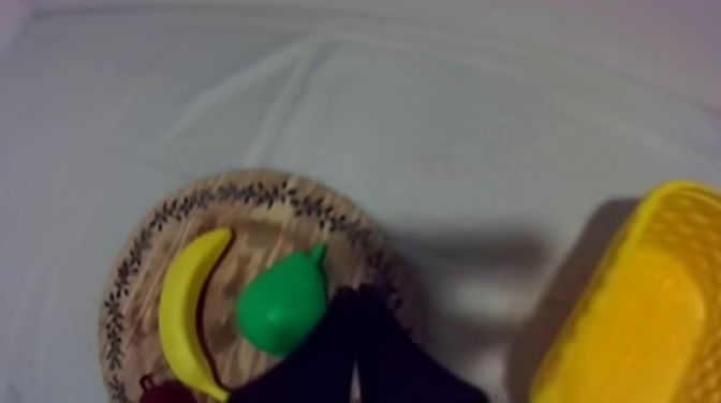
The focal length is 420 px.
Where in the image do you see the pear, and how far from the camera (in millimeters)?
(281, 302), 282 millimeters

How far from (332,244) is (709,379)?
345mm

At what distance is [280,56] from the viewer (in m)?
0.417

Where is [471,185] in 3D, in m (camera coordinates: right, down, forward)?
(0.083, -0.014, 0.344)

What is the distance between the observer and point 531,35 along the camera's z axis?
393 millimetres

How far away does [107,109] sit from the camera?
1.407 ft

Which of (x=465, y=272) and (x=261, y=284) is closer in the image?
(x=261, y=284)

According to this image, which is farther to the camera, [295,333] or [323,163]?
[323,163]

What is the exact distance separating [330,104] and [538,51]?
21.9cm

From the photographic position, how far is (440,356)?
0.988ft

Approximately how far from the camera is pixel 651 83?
36.2cm

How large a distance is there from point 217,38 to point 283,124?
165mm

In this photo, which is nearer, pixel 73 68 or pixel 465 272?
pixel 465 272

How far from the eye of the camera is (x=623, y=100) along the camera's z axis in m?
0.358

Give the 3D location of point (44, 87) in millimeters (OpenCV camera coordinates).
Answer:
(-499, -176, 471)

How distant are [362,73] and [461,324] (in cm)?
25.1

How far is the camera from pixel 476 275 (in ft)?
1.046

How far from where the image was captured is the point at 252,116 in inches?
15.51
